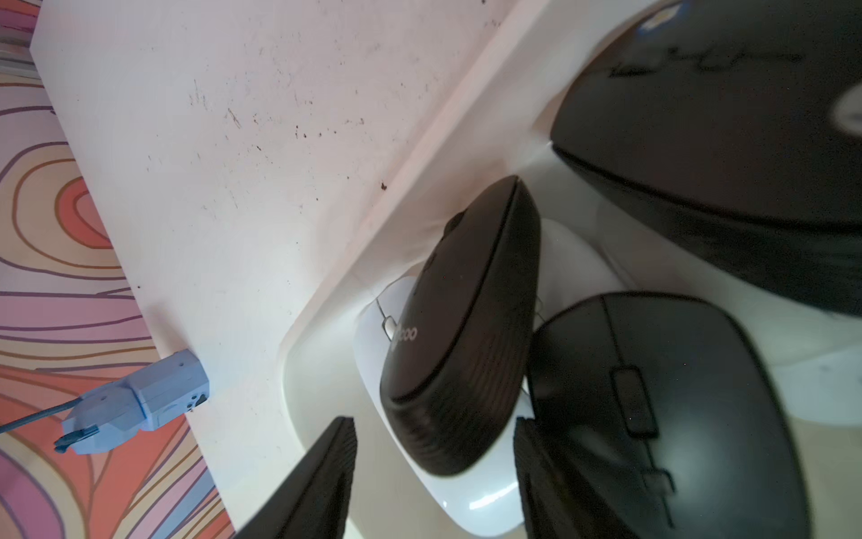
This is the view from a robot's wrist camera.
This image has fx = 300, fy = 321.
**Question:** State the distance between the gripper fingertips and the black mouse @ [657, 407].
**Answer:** 62 mm

